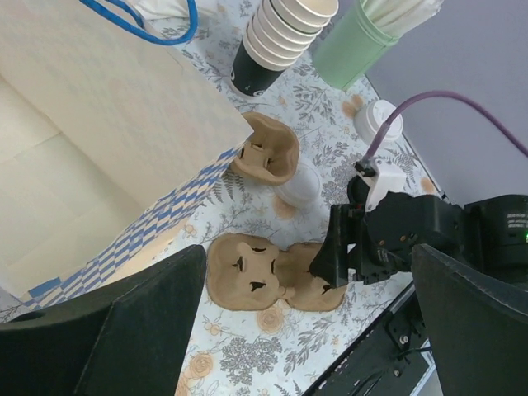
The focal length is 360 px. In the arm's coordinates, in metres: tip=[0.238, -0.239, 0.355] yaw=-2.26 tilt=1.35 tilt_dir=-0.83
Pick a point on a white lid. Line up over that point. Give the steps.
White lid: at (299, 191)
Where the gripper would land: (159, 323)
Error right in the picture ~ 0.175 m
Error up in the picture ~ 0.211 m
Picture right, in the arm's axes = (cos(yaw), sin(yaw)) = (cos(-2.26), sin(-2.26)) = (-0.636, -0.772)
Picture up, in the arm's axes = (-sin(yaw), cos(yaw)) = (0.772, -0.636)
Move = error right * picture right + error up * picture up = 0.175 * (-0.636, -0.772) + 0.211 * (0.772, -0.636) = (0.052, -0.269) m
Goal = tip + move = (0.238, -0.239) + (0.052, -0.269) = (0.290, -0.508) m
Distance to move = sqrt(0.052**2 + (-0.269)**2) = 0.274 m
Already lined up (within 0.02 m)? 0.274 >= 0.02, so no
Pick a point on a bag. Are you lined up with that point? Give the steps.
Bag: at (106, 135)
Where the gripper would land: (159, 323)
Error right in the picture ~ -0.101 m
Error up in the picture ~ 0.177 m
Picture right, in the arm's axes = (cos(yaw), sin(yaw)) = (cos(-2.26), sin(-2.26)) = (-0.636, -0.772)
Picture up, in the arm's axes = (-sin(yaw), cos(yaw)) = (0.772, -0.636)
Move = error right * picture right + error up * picture up = -0.101 * (-0.636, -0.772) + 0.177 * (0.772, -0.636) = (0.201, -0.035) m
Goal = tip + move = (0.238, -0.239) + (0.201, -0.035) = (0.439, -0.274) m
Distance to move = sqrt(0.201**2 + (-0.035)**2) = 0.204 m
Lined up (within 0.02 m)? 0.204 >= 0.02, so no
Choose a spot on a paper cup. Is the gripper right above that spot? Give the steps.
Paper cup: at (299, 37)
Where the gripper would land: (159, 323)
Error right in the picture ~ 0.085 m
Error up in the picture ~ 0.351 m
Picture right, in the arm's axes = (cos(yaw), sin(yaw)) = (cos(-2.26), sin(-2.26)) = (-0.636, -0.772)
Picture up, in the arm's axes = (-sin(yaw), cos(yaw)) = (0.772, -0.636)
Move = error right * picture right + error up * picture up = 0.085 * (-0.636, -0.772) + 0.351 * (0.772, -0.636) = (0.217, -0.289) m
Goal = tip + move = (0.238, -0.239) + (0.217, -0.289) = (0.455, -0.528) m
Distance to move = sqrt(0.217**2 + (-0.289)**2) = 0.361 m
Lined up (within 0.02 m)? 0.361 >= 0.02, so no
